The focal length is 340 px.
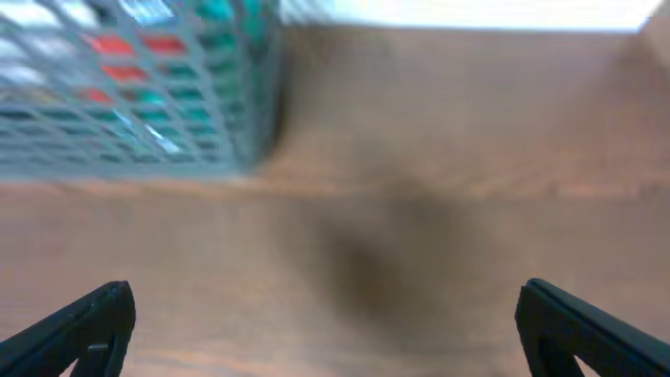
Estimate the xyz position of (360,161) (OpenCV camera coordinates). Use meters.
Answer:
(0.036, -0.031, 0.420)

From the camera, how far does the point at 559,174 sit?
417 millimetres

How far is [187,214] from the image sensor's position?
0.37 m

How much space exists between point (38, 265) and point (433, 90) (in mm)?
520

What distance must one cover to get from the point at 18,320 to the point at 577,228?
56.7 centimetres

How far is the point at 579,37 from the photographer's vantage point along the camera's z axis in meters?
0.59

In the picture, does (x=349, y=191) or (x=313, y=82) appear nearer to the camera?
(x=349, y=191)

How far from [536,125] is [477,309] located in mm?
284

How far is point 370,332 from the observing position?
1.015 ft

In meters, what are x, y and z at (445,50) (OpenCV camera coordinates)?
(0.186, -0.222, 0.553)

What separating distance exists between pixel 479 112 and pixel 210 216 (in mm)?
380

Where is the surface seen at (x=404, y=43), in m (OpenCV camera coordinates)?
(0.121, -0.238, 0.562)

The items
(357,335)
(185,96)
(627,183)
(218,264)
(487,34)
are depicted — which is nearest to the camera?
(185,96)

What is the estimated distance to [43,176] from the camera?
0.37 m

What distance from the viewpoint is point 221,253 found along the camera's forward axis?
1.141ft

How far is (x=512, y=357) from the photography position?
0.986 feet

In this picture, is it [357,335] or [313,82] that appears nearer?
[357,335]

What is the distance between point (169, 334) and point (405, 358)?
212 mm

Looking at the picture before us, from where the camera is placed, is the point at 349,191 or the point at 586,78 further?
the point at 586,78

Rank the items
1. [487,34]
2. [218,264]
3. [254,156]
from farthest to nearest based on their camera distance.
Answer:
[487,34] > [254,156] > [218,264]

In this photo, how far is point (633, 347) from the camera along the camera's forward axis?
2.38 inches

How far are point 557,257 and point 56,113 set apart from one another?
492mm

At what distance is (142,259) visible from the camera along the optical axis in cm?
34.2
